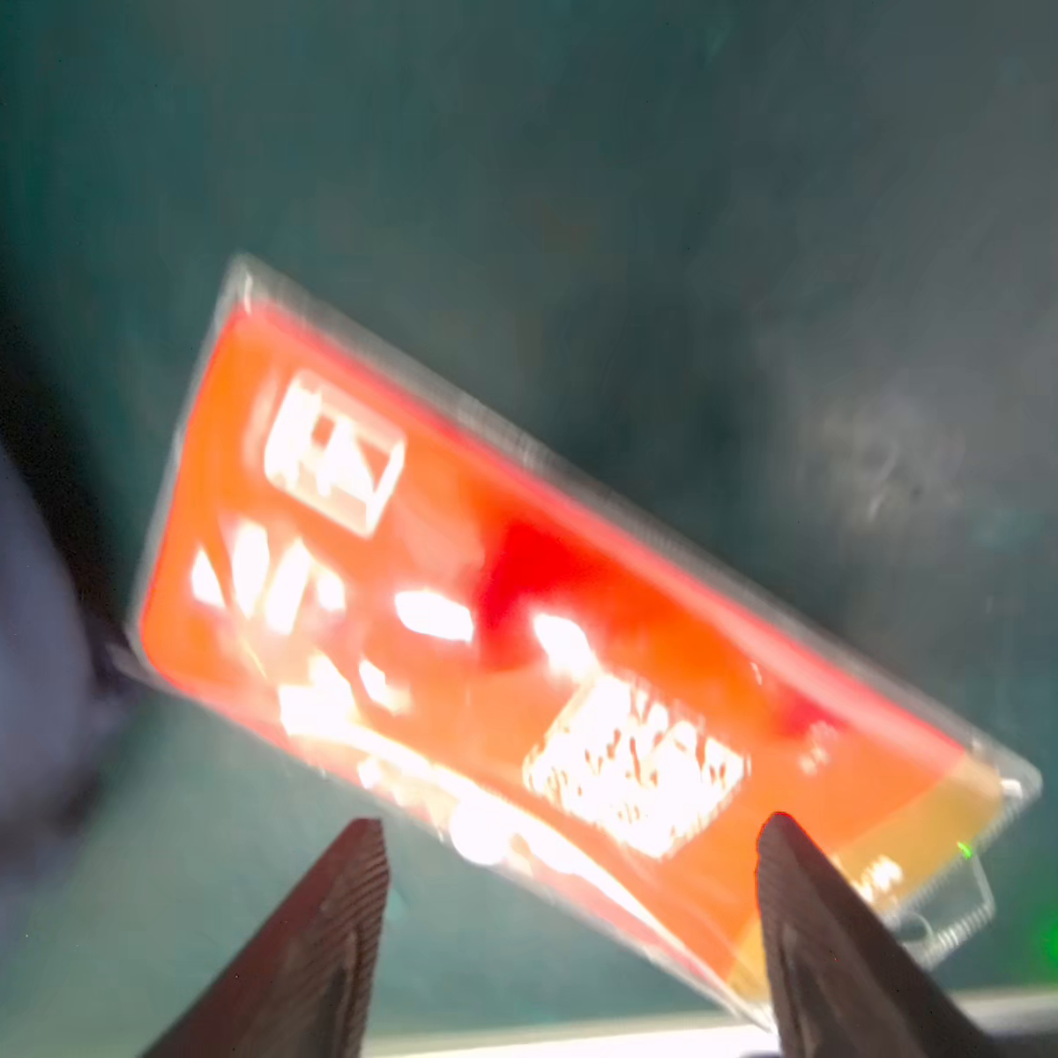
Measured end to end, the glossy red packet is approximately 194 mm.
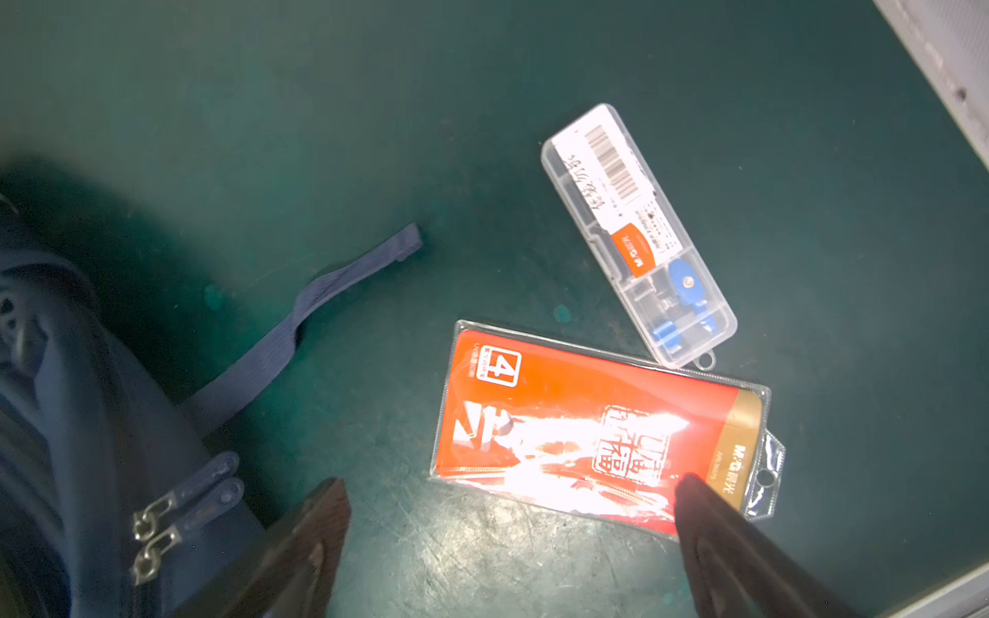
Measured end to end, the red packet is approximately 184 mm.
